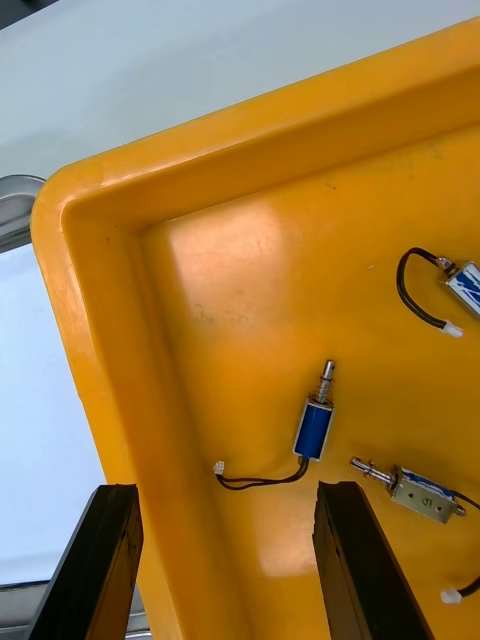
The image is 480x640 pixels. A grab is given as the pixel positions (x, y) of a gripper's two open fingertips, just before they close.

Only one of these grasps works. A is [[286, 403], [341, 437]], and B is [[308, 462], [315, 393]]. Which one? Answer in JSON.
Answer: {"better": "A", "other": "too_narrow"}

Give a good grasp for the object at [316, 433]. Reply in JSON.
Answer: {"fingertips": [[279, 411], [348, 430]]}

